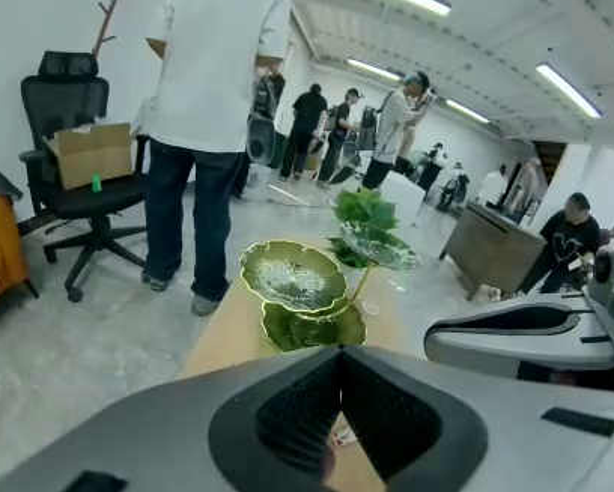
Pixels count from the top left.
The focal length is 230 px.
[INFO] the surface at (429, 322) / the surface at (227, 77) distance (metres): 1.69
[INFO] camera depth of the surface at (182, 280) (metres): 1.17
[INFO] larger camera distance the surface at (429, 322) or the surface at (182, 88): surface at (429, 322)
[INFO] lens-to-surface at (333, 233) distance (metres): 2.22
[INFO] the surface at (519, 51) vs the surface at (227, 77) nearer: surface at (227, 77)
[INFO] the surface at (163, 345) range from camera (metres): 0.83
